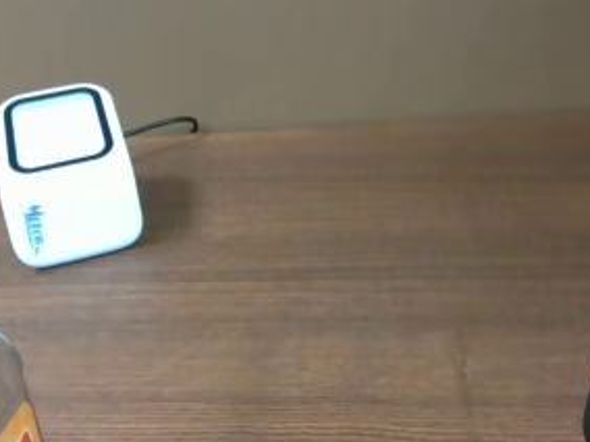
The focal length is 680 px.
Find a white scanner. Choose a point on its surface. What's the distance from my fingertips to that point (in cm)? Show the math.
Where the fingertips would meet: at (259, 387), depth ≈ 9.5 cm
White scanner: at (71, 210), depth ≈ 45.0 cm
Forward = object depth - fingertip depth = 45.0 - 9.5 = 35.5 cm
Right of the fingertips ≈ -12.6 cm
Down from the fingertips ≈ 1.2 cm
Total distance = √(forward² + right² + down²) = √(35.5² + (-12.6)² + 1.2²) = 37.7 cm
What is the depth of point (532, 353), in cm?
34.9
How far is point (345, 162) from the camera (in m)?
0.56
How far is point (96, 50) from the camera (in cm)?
61.2
